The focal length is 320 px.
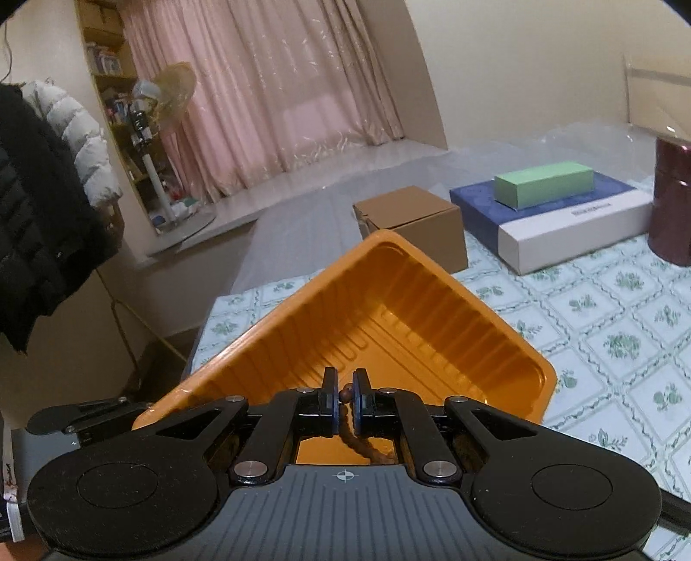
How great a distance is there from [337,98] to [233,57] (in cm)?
68.2

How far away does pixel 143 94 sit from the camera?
1085mm

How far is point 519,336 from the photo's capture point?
0.246 m

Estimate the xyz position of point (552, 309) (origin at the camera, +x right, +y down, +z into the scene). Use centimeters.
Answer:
(25.4, 1.3, 33.6)

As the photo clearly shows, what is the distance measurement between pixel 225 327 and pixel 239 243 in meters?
0.852

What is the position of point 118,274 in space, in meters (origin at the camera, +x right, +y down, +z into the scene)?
(-1.021, -0.110, 1.194)

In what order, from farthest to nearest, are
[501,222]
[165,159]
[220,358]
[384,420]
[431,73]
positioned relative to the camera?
[165,159] > [431,73] > [501,222] > [220,358] > [384,420]

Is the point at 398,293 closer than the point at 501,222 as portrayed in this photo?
Yes

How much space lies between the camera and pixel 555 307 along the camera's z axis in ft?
1.106

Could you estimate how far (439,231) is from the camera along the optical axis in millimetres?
422

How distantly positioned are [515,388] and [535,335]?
0.099 meters

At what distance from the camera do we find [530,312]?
0.346 metres

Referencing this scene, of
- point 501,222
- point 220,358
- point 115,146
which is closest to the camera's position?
point 220,358

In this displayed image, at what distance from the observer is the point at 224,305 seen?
0.555m

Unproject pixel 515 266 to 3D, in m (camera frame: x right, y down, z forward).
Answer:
(0.241, -0.046, 0.410)

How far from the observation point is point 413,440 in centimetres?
6.7

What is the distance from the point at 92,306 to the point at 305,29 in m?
1.822

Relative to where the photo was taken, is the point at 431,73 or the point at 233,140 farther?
the point at 233,140

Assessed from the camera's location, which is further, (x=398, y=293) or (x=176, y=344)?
(x=176, y=344)

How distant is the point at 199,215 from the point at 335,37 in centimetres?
127.2

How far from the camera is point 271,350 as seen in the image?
228mm

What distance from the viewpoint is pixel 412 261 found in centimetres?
27.3

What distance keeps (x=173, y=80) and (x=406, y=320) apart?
5.578ft
